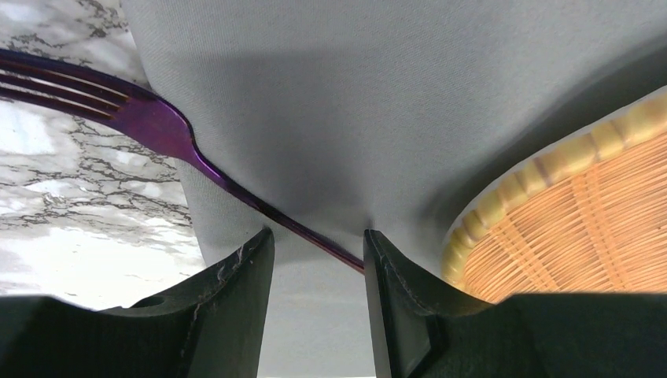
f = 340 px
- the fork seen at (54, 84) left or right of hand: Left
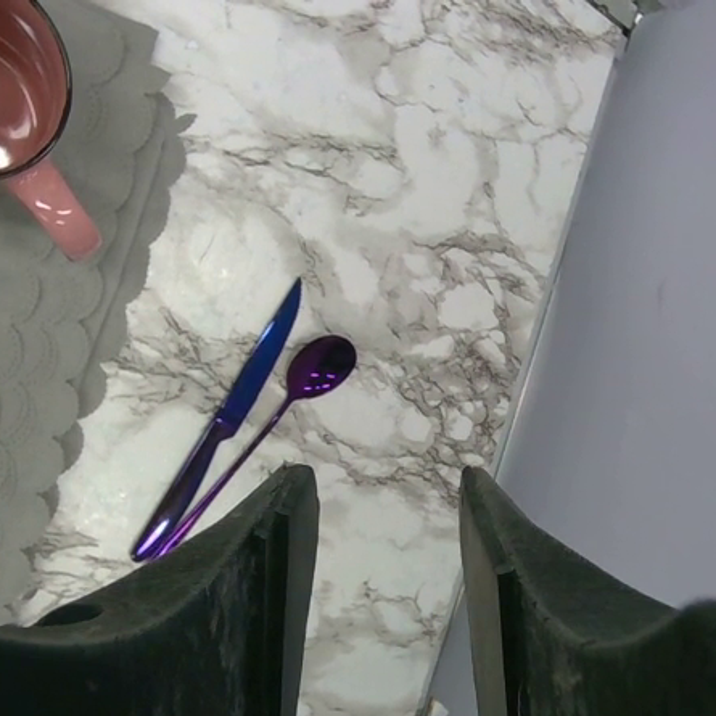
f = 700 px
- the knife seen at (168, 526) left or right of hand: Left
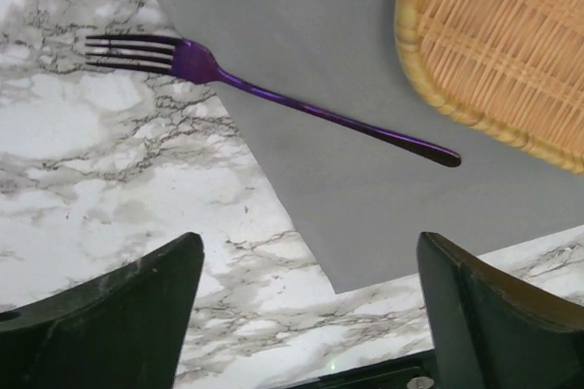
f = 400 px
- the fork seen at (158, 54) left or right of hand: Left
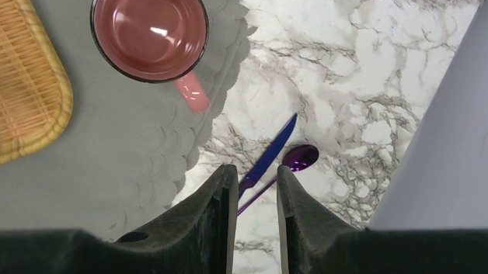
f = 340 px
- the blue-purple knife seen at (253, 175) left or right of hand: Left
